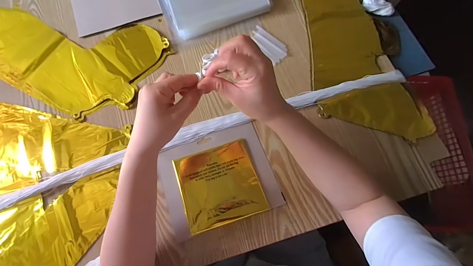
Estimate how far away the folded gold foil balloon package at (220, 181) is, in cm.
41.7
